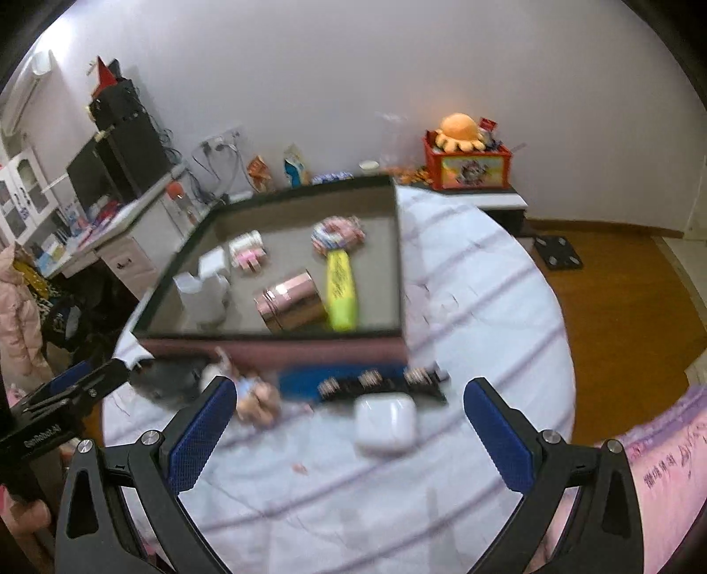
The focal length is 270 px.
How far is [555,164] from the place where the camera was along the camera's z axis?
94.0 cm

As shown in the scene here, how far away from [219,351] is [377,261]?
183mm

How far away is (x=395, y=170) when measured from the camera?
1018mm

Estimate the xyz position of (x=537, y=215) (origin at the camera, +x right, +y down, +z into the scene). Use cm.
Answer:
(104.3, -48.2, 118.9)

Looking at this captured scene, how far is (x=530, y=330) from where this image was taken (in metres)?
0.198

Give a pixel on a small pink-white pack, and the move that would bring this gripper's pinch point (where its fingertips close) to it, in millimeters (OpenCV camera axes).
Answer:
(248,254), offset (-124, -95, 186)

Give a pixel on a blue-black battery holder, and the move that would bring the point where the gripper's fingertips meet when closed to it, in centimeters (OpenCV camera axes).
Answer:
(380,384), offset (2.1, 2.0, 5.1)

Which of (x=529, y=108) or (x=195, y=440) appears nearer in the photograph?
(x=195, y=440)

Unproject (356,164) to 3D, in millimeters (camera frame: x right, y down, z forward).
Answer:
(33, -615, 1104)

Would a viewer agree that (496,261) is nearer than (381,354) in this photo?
No

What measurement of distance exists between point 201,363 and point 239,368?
0.037m

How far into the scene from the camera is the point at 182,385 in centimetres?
19.5

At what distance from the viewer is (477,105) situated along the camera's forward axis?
82.2 cm

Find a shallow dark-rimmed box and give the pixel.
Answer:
(400, 247)

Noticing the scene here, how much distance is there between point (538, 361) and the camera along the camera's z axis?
179mm

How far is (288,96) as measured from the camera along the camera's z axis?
2.839 ft

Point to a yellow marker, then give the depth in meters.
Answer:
(340,287), 0.252 meters

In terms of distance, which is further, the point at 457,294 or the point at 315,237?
the point at 315,237

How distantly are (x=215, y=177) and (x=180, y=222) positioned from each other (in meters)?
0.300

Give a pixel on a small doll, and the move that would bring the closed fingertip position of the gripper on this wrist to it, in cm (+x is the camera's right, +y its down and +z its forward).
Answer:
(254, 393), offset (-7.2, 3.2, 6.1)

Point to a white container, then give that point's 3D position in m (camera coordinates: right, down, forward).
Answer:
[206, 292], at (-0.147, -0.011, 0.253)

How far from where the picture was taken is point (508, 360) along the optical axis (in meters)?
0.188

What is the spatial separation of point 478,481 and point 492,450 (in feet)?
0.323
